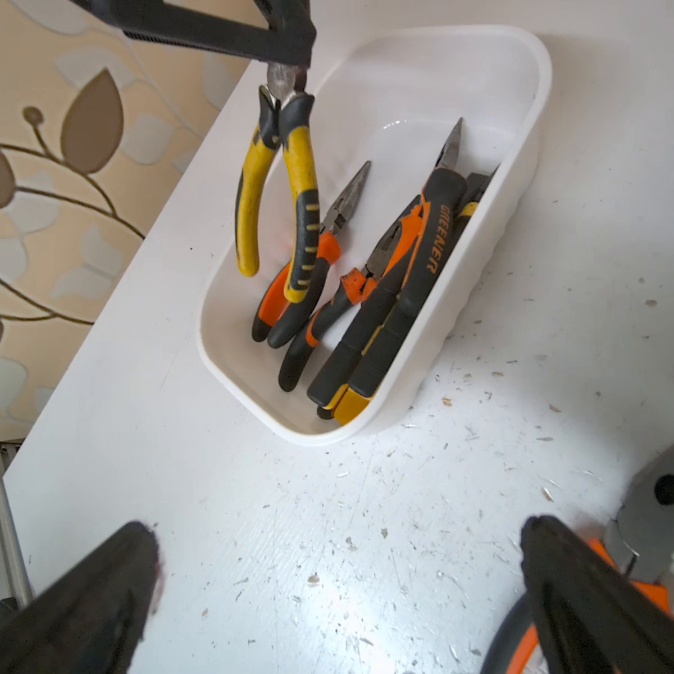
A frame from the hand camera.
Give the fingertip-relative position of the hanging pliers at pixel 301,176, gripper frame. (in mm) No need to be exact. Don't use digits. sixteen millimetres to the left, sixty-nine millimetres up, one hundred twenty-six millimetres forward
